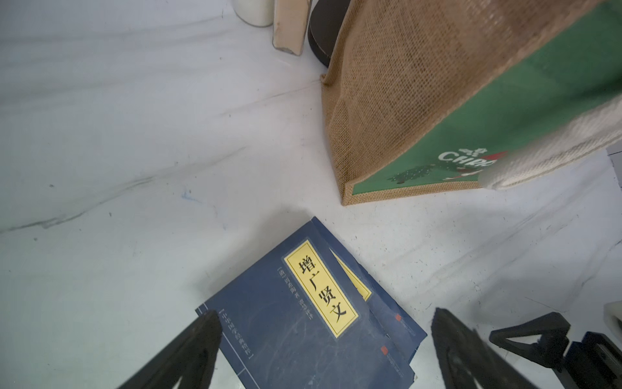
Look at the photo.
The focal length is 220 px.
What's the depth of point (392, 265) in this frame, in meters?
0.291 m.
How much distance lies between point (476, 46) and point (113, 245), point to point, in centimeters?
31.6 cm.
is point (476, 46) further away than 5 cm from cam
Yes.
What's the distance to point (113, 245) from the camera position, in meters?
0.210 m.
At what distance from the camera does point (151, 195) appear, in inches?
9.0 in.
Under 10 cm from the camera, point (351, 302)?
No.
